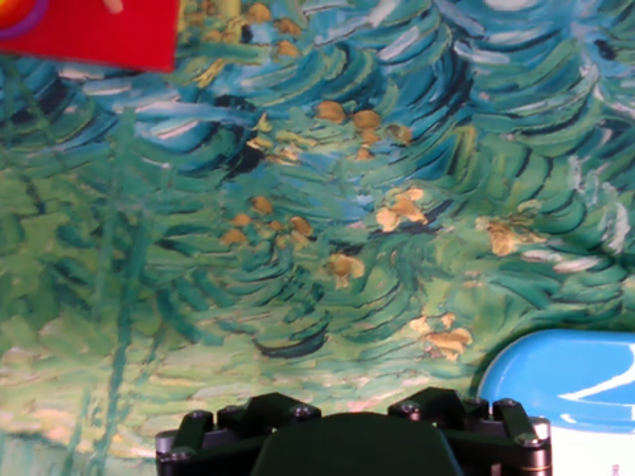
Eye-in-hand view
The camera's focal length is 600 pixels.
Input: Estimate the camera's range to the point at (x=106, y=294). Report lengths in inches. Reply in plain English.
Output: It's 13 in away.
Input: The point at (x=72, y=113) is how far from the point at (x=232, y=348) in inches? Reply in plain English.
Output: Straight line: 6 in.
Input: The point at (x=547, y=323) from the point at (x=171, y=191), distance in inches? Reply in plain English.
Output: About 9 in.
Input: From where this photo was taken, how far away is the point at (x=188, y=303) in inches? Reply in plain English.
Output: Roughly 13 in from the viewpoint.
